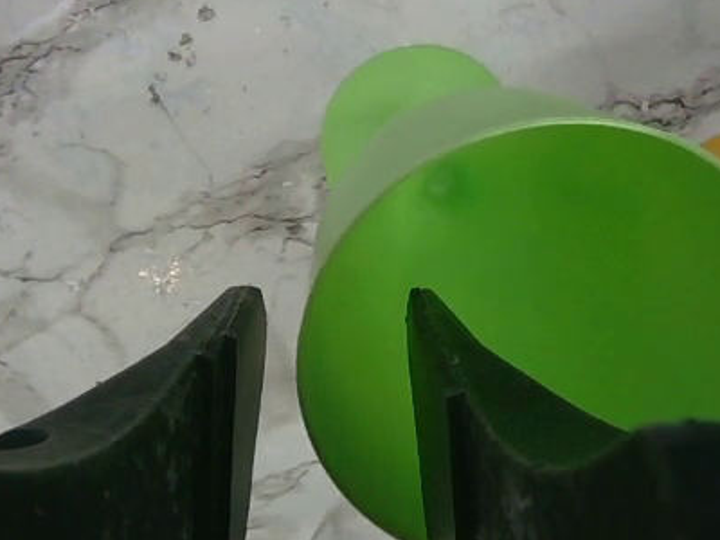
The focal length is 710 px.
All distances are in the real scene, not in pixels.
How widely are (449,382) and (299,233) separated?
18.9 cm

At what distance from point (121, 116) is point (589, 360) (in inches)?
7.27

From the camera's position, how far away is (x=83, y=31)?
0.807 ft

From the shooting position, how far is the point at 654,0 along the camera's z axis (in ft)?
0.84

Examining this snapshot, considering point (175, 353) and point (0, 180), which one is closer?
point (175, 353)

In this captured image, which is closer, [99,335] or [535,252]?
[535,252]

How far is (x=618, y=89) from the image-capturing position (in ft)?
0.87

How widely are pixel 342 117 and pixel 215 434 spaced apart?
0.588 ft

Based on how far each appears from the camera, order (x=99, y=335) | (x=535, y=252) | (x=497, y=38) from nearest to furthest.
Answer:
(x=535, y=252) < (x=497, y=38) < (x=99, y=335)

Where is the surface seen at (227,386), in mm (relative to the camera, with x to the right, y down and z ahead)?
(-20, 18, 110)

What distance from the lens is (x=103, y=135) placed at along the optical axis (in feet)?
0.85

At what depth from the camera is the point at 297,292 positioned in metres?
0.29

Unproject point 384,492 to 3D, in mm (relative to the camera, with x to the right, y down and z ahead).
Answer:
(5, 46, 149)

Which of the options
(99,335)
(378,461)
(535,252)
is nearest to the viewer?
(378,461)

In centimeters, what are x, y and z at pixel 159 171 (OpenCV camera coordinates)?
(-7.6, -3.7, 26.5)

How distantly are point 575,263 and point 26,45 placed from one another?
203mm

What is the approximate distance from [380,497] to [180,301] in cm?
16.0

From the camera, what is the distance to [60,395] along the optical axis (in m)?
0.29

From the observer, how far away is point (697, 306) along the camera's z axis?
146mm

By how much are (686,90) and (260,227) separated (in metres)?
0.17

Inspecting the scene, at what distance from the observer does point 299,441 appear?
1.016 feet

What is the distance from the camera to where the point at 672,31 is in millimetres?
259

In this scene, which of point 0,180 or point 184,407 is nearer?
point 184,407
